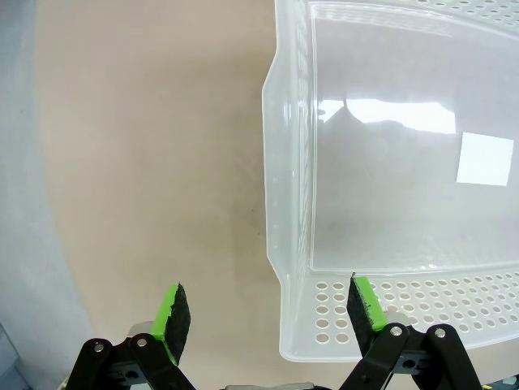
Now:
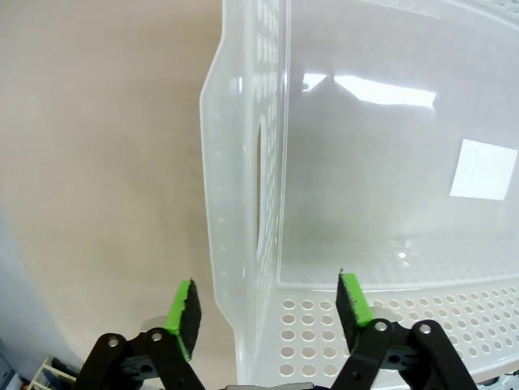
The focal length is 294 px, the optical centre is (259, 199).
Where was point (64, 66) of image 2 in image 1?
[123, 77]
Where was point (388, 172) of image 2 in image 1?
[402, 163]
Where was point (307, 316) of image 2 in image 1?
[338, 295]
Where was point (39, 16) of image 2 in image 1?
[97, 34]
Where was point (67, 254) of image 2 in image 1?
[114, 249]
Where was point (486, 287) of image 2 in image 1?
[499, 270]
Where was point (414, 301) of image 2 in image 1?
[433, 282]
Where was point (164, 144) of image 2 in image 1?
[214, 144]
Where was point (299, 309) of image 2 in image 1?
[331, 290]
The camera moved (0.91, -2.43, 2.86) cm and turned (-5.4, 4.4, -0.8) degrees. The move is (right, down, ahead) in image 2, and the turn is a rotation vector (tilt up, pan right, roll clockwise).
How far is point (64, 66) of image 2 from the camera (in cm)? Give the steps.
Match in image 1: (123, 77)
Lens distortion: too large to triangulate
Depth by eye ≈ 13.7 cm
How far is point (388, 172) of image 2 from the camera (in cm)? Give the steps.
Match in image 1: (402, 163)
Lens distortion: too large to triangulate
Depth by eye ≈ 15.0 cm
